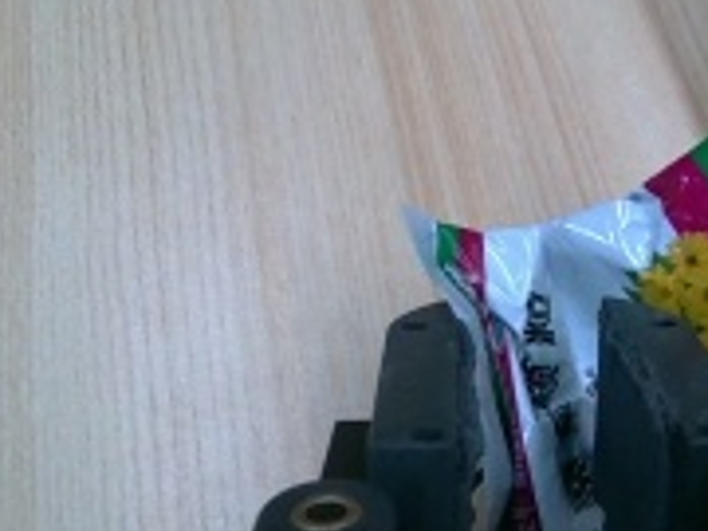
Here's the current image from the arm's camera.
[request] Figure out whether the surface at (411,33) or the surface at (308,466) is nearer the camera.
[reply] surface at (308,466)
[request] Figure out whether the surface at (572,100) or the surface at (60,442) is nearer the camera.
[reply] surface at (60,442)
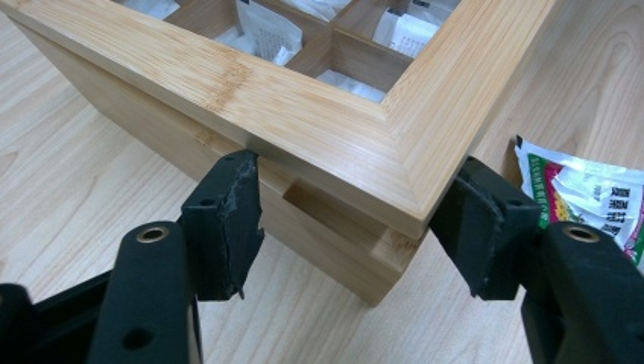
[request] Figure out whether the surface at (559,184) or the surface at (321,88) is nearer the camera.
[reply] surface at (321,88)
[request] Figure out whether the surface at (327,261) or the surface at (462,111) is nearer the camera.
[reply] surface at (462,111)
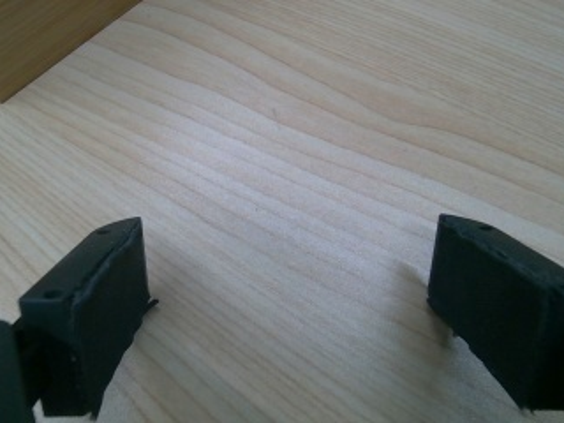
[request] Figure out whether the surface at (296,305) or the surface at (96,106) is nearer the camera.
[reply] surface at (296,305)
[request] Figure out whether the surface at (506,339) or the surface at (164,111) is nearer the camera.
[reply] surface at (506,339)
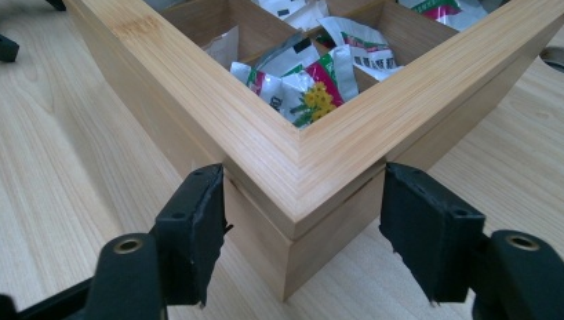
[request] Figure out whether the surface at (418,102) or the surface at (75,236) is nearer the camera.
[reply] surface at (418,102)
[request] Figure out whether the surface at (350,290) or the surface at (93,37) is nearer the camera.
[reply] surface at (350,290)
